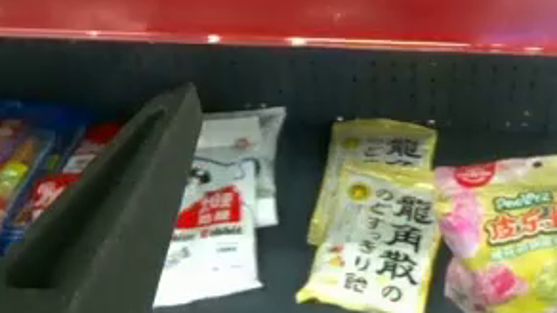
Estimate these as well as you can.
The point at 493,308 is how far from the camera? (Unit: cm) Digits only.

59.7

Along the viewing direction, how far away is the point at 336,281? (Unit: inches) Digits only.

26.0

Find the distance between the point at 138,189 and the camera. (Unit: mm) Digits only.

103

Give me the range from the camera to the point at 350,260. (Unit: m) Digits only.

0.672

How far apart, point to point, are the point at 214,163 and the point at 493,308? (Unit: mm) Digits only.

354

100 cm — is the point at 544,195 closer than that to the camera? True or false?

true

